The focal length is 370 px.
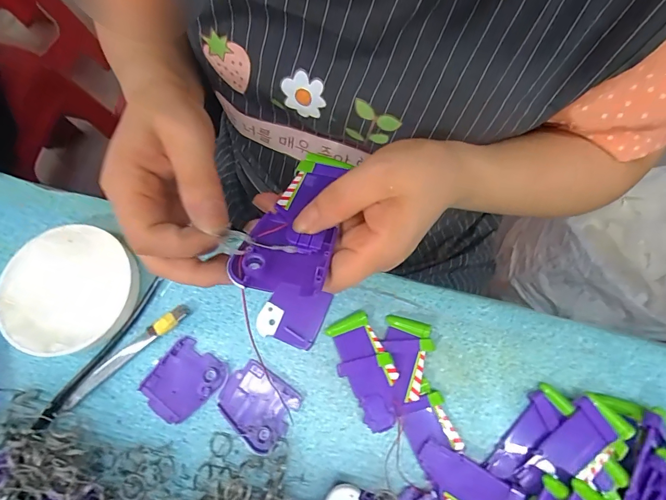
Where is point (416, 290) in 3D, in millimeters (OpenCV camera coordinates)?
(74, 37, 331)

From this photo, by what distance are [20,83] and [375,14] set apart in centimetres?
82.4

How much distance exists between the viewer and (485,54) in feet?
0.72

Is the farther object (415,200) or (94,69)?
(94,69)

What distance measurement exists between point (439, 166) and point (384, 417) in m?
0.19

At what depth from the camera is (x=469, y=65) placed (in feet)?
0.74

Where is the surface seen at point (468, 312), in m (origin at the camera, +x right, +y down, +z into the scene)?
(0.119, 0.055, 0.326)

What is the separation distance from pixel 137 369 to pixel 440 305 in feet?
0.87

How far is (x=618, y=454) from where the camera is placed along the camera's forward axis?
27.5 centimetres

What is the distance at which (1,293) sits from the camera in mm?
301

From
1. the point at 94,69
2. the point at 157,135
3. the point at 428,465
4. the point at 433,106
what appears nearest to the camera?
the point at 157,135

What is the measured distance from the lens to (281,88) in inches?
10.58

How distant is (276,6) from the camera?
0.22 m

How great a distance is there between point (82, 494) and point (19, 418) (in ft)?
0.27

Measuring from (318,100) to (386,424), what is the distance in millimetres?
245

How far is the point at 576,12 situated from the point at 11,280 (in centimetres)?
44.1

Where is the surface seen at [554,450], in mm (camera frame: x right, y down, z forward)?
(170, 153, 283)

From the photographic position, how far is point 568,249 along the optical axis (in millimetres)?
674

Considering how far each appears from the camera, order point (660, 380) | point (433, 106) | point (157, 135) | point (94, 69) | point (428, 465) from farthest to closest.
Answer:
point (94, 69) → point (660, 380) → point (428, 465) → point (433, 106) → point (157, 135)

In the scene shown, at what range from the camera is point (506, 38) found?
0.696 ft

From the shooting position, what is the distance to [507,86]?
0.23 meters

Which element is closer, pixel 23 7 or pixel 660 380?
pixel 660 380

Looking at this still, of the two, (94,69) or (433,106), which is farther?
(94,69)
